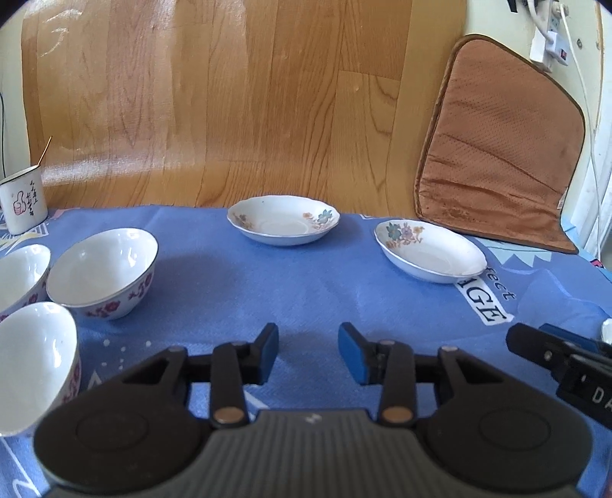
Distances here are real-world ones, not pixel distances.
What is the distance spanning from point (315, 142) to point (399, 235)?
183 millimetres

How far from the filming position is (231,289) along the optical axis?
207 millimetres

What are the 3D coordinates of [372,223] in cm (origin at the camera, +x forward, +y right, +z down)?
(33.5, 7.1, -4.6)

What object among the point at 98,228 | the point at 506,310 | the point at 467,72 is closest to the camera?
the point at 506,310

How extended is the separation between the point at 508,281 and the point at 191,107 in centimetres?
45.1

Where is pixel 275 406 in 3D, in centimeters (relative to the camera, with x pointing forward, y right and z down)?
(13.0, -1.9, 7.2)

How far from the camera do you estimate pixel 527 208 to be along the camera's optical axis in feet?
1.332

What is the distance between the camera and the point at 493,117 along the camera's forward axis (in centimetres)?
32.8

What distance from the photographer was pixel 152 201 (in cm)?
34.7

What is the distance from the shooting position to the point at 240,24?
269 mm

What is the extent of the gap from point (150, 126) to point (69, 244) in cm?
21.2

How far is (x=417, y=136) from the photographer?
0.372 m

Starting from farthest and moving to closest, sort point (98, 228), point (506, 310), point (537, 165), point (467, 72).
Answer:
1. point (537, 165)
2. point (467, 72)
3. point (98, 228)
4. point (506, 310)

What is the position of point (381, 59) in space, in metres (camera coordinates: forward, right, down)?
(0.305, 0.092, -0.275)

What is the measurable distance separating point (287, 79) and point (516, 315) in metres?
0.378

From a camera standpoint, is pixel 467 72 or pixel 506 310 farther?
pixel 467 72

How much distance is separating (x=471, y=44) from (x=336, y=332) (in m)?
0.425

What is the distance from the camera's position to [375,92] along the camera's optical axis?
336 mm

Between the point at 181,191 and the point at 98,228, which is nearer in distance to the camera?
the point at 98,228

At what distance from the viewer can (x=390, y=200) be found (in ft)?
1.301

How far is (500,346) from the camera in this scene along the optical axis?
0.170 metres

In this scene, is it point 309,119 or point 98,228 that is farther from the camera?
point 309,119

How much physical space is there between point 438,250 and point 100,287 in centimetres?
32.1
